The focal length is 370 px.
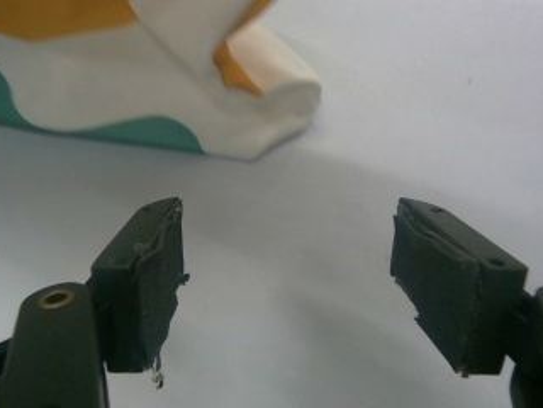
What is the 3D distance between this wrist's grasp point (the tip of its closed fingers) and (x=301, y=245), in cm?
5.2

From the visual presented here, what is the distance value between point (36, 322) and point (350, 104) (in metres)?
0.191

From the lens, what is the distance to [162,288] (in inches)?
3.17

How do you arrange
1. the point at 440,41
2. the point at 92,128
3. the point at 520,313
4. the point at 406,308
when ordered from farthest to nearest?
the point at 440,41 > the point at 92,128 > the point at 406,308 > the point at 520,313

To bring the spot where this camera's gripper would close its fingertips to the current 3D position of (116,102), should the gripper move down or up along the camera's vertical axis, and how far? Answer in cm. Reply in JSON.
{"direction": "up", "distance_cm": 5.5}

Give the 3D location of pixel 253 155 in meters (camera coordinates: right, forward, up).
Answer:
(-0.009, 0.187, 0.025)

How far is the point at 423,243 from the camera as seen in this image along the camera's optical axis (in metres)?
0.088

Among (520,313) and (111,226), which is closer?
(520,313)

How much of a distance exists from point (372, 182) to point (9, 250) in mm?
172

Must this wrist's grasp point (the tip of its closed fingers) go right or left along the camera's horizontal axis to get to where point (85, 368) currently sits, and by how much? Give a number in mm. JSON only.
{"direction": "left", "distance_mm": 31}

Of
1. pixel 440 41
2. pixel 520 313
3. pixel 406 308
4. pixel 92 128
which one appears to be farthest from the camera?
pixel 440 41

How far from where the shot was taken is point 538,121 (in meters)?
0.203

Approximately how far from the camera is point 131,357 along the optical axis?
0.228ft

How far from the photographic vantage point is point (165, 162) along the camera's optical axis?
0.190m

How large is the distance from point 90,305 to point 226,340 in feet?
0.279

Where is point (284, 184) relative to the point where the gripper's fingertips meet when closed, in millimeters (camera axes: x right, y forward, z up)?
(2, 68, 16)

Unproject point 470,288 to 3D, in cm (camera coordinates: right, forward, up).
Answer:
(3.8, 7.1, -1.6)

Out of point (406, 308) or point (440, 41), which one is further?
point (440, 41)

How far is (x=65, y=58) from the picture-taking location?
0.165 meters

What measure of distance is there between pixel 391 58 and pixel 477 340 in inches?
8.13

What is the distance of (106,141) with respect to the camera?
7.84 inches

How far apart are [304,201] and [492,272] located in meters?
0.111

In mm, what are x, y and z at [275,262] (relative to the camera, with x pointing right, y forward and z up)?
(2, 158, -25)

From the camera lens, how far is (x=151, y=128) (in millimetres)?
182

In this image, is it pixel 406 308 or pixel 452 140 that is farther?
pixel 452 140

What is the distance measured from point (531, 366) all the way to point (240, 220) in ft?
0.402

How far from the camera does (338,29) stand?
0.844ft
